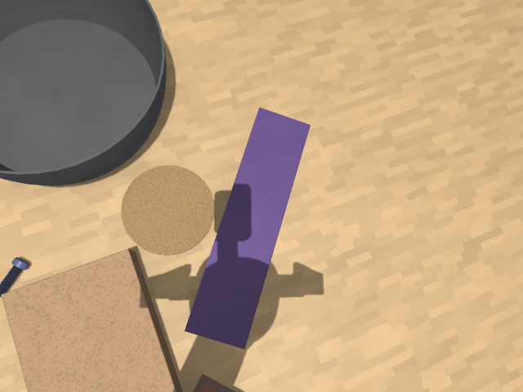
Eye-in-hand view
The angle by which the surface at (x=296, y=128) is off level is 0°.
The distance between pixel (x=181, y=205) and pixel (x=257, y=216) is 14.8 cm.
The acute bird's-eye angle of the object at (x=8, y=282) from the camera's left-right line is 61°.
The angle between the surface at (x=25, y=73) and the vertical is 90°.
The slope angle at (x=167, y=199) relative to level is 0°.
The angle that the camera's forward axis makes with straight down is 15°.
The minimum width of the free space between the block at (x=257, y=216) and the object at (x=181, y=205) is 1.0 cm.
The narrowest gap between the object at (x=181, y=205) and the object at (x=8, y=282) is 9.9 cm.
